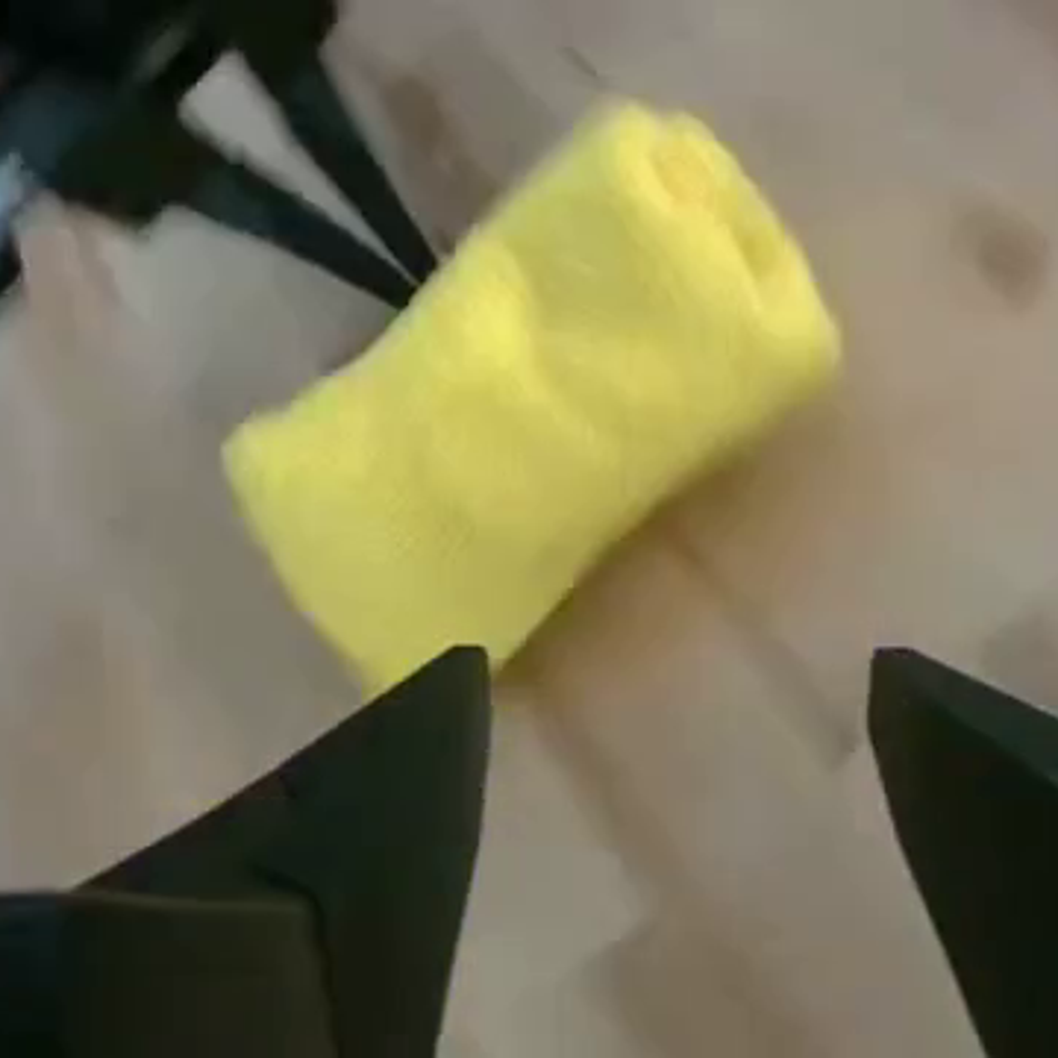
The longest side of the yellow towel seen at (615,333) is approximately 0.111 metres.
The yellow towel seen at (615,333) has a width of 0.056 metres.
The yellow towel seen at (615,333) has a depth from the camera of 0.162 metres.
